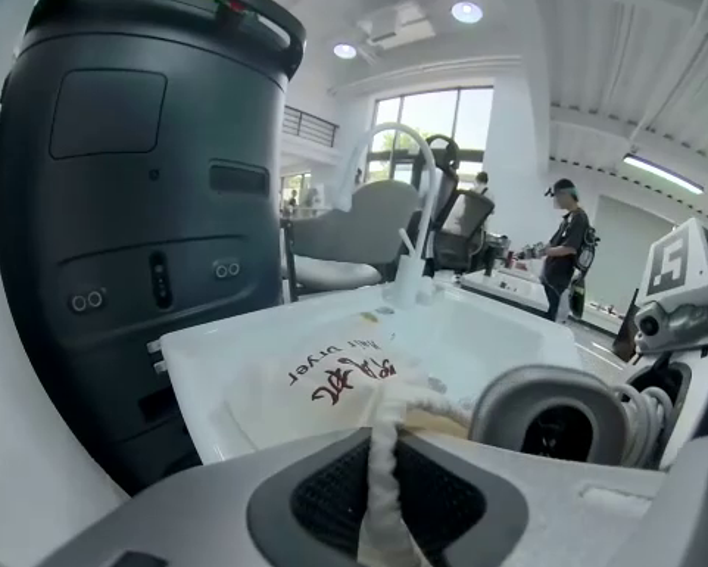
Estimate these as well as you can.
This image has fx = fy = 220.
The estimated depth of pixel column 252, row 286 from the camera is 44.6 centimetres.
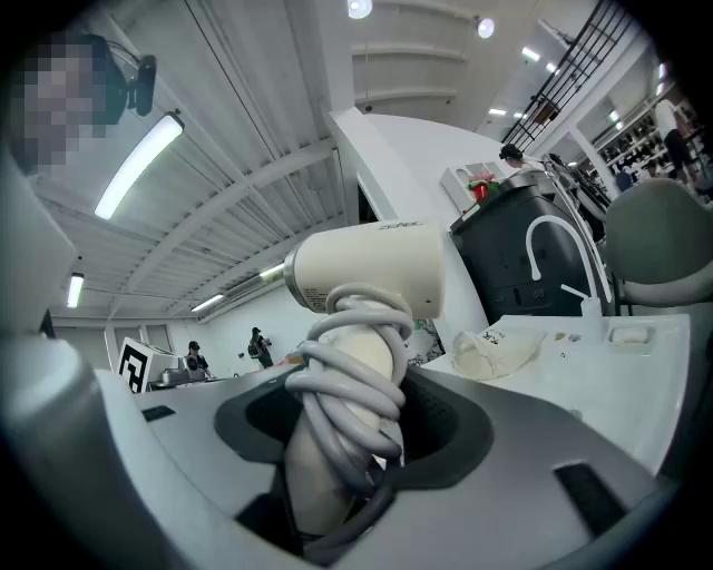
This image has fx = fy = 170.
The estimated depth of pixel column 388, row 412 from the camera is 6.7 centimetres.
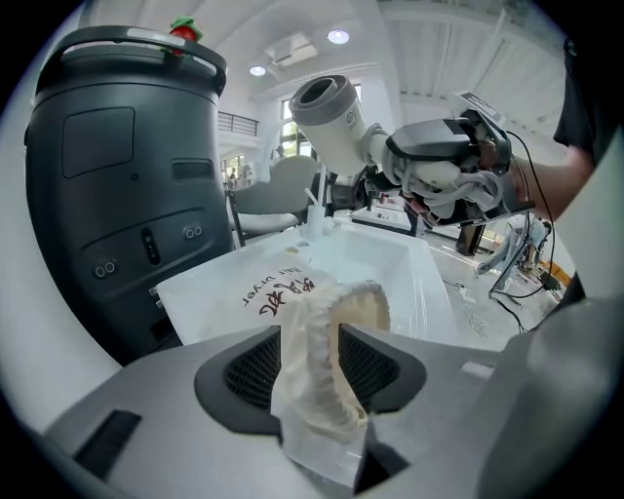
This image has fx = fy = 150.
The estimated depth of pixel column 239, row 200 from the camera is 62.7 centimetres.
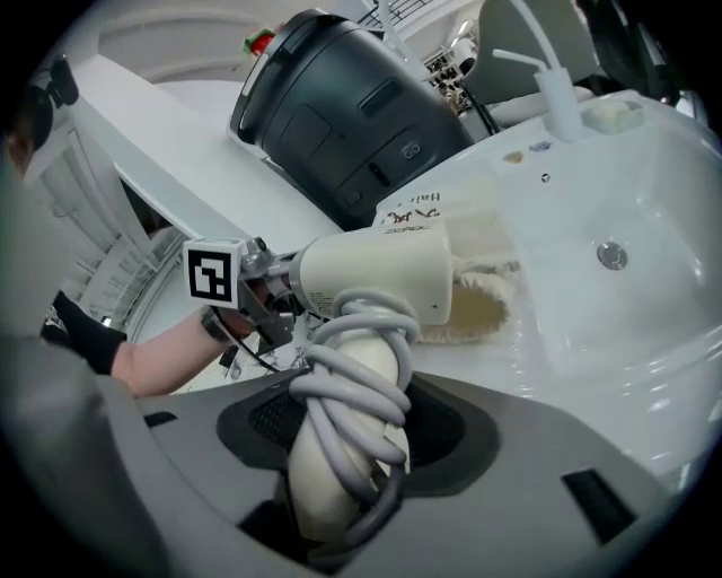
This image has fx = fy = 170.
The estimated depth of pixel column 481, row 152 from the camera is 23.6 centimetres.
